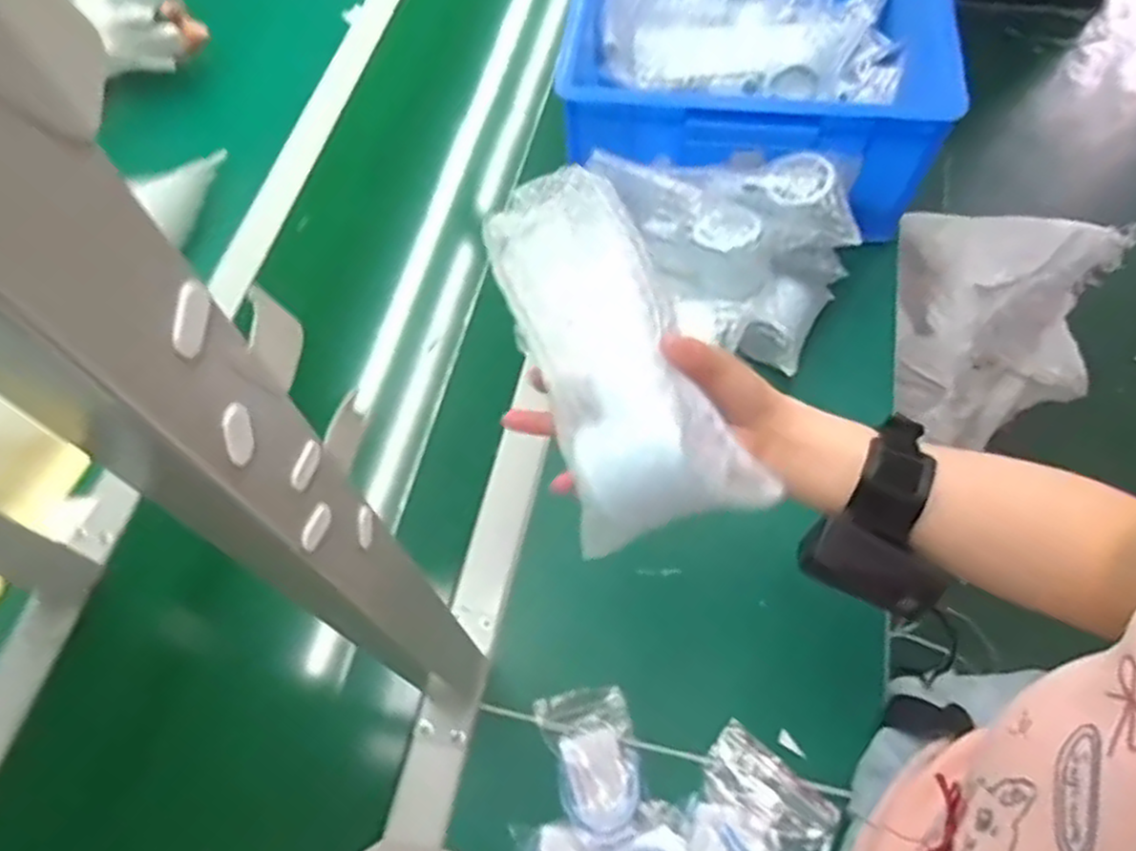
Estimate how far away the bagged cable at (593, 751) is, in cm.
54.6
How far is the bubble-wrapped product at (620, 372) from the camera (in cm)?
37.9
